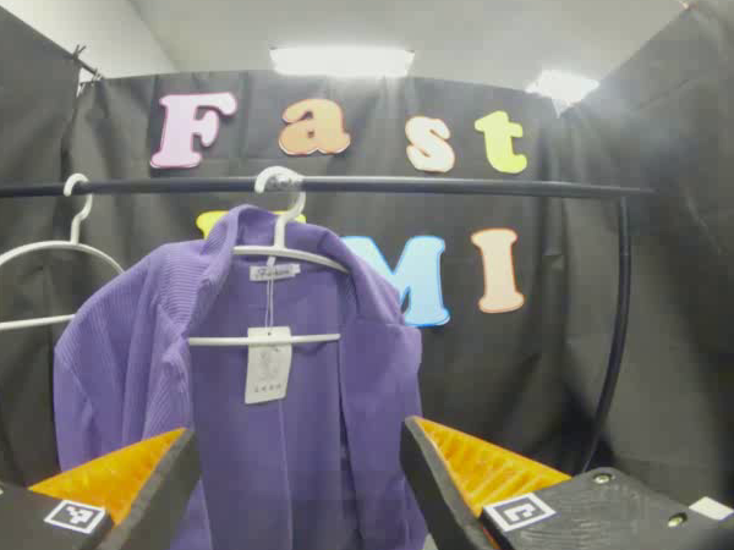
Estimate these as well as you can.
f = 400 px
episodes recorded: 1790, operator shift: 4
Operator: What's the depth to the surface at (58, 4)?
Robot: 106.9 centimetres
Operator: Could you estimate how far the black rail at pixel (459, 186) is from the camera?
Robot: 41.3 centimetres
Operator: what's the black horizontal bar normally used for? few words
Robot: Hanging clothes
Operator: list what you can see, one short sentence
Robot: There's a purple jacket on a white hanger, an empty hanger, a black rail, colorful letters on a dark backdrop, ceiling lights and two orange-and-black gripper fingers.
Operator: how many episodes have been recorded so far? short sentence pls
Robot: 1790 episodes have been recorded so far.
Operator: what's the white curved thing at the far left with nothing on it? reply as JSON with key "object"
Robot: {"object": "clothes hanger"}
